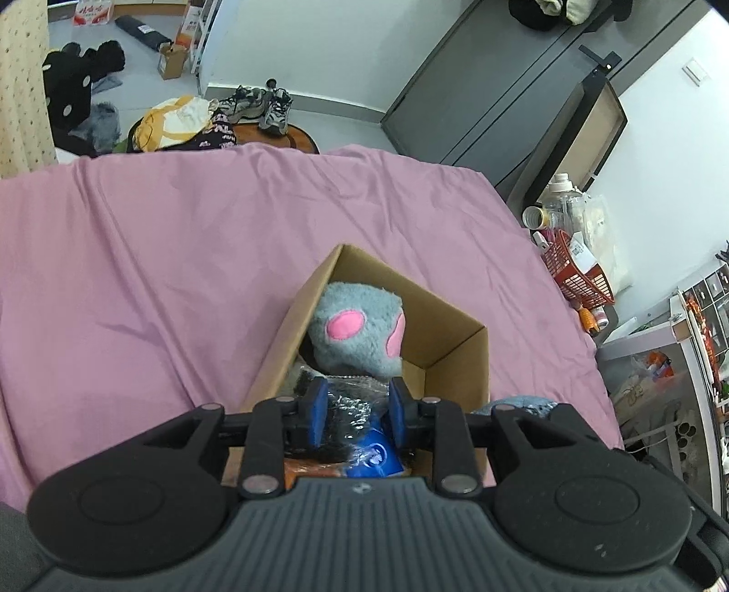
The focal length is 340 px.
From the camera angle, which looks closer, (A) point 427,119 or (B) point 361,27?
(B) point 361,27

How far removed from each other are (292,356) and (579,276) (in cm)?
64.8

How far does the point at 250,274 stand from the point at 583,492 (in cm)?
30.3

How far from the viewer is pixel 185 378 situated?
0.23 meters

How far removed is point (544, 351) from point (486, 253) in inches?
7.17

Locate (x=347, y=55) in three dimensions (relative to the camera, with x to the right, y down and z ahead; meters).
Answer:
(-0.051, -1.017, 1.110)

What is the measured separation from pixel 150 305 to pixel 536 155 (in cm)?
79.6

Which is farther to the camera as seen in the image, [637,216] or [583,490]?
[637,216]

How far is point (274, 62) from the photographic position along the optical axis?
1.03m

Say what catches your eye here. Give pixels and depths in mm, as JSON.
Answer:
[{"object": "brown cardboard box", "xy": [455, 359], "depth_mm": 302}, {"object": "pink bedsheet", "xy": [159, 254], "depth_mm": 265}, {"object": "red basket", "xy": [574, 269], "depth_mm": 586}]

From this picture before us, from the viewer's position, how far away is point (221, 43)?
85.9cm

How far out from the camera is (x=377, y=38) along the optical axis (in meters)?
1.07

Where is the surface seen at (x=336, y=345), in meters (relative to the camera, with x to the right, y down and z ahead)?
(-0.016, 0.028, 0.228)

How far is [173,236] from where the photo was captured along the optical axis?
0.922 feet

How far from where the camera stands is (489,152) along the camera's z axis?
1144 mm

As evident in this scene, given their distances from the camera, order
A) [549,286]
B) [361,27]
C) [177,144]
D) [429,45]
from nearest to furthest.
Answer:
[549,286] < [177,144] < [361,27] < [429,45]

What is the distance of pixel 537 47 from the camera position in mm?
845

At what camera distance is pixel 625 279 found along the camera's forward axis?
797 millimetres
